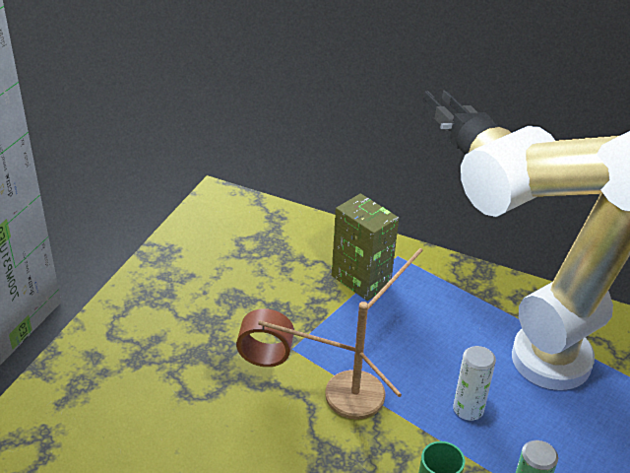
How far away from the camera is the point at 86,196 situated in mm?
3050

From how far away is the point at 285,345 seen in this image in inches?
60.93

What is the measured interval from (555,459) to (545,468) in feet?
0.07

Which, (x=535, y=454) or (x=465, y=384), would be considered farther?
(x=465, y=384)

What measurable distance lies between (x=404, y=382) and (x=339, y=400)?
0.425 ft

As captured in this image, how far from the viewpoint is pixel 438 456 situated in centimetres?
145.9

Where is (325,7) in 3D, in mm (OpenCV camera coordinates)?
(46, -1025, 4163)

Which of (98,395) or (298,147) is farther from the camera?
(298,147)

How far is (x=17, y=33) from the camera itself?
12.739 ft

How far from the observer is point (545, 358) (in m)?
1.63

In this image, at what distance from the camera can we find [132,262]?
185.3cm

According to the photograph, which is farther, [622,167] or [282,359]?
[282,359]

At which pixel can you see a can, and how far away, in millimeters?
(473, 382), 1511 millimeters

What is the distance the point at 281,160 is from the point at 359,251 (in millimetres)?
1551

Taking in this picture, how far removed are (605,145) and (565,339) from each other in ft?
1.23

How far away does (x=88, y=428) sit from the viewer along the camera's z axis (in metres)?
1.54

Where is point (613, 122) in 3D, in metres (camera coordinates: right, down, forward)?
(1.128, -0.429, 3.509)

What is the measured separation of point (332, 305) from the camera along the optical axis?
5.834ft
